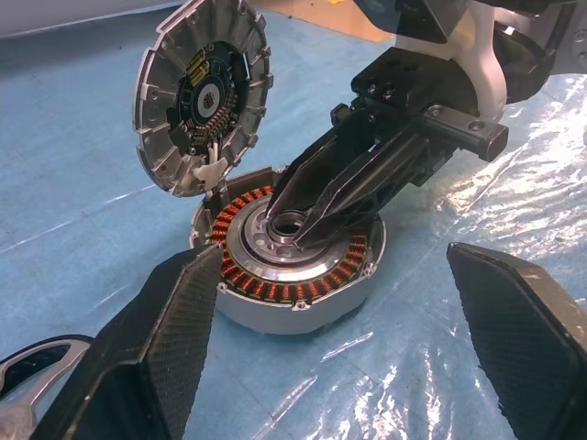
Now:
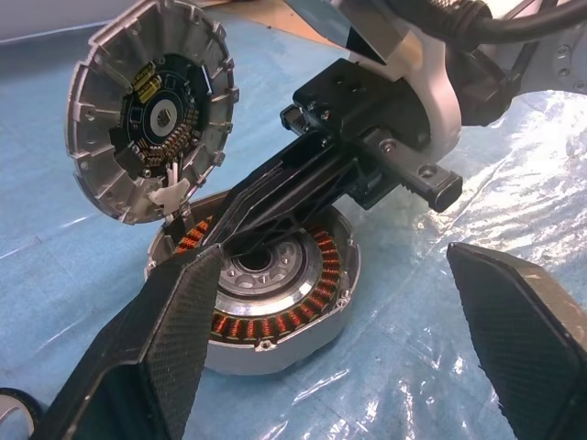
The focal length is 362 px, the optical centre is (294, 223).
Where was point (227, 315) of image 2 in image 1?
[265, 280]
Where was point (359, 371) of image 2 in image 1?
[381, 335]
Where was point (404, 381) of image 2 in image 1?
[422, 345]
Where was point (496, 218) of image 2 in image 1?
[512, 203]
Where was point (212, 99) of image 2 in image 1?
[250, 84]
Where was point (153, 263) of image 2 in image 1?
[196, 233]
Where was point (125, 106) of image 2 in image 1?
[179, 89]
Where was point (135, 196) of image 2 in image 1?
[182, 171]
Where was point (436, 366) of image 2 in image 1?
[452, 333]
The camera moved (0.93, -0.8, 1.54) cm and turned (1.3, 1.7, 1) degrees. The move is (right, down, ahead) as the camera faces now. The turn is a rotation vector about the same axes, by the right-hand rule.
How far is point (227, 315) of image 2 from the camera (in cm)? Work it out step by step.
Match in image 1: (265, 280)
Lens distortion: small
Without the rotation = (265, 280) rotated by (-1.3, -1.7, -1) degrees = (255, 289)
Disparity in x = 255 - 227 = 28 px
Pixels from centre = 255 - 294 = -39 px
Depth = (focal length * move right - pixels from centre * move ahead) / disparity = (362 * 0.93 - (-39) * 1.54) / 28 = (336.66 - (-60.06)) / 28 = 396.72 / 28 = 14.2 cm
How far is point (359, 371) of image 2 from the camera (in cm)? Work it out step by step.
Match in image 1: (381, 335)
Lens distortion: small
Without the rotation = (381, 335) rotated by (-1.3, -1.7, -1) degrees = (372, 342)
Disparity in y = 342 - 371 = -29 px
Pixels from centre = 342 - 223 = 119 px
Depth = (focal length * move down - pixels from centre * move ahead) / disparity = (362 * (-0.8) - 119 * 1.54) / (-29) = (-289.6 - 183.26) / (-29) = -472.86 / (-29) = 16.3 cm
